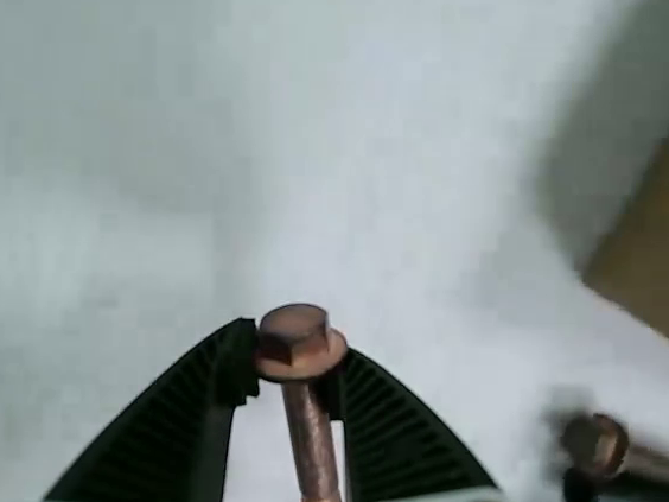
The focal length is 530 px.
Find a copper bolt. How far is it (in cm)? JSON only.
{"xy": [597, 443], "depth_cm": 16.4}
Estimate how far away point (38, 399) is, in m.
0.17
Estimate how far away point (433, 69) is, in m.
0.14
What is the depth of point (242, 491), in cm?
17.9
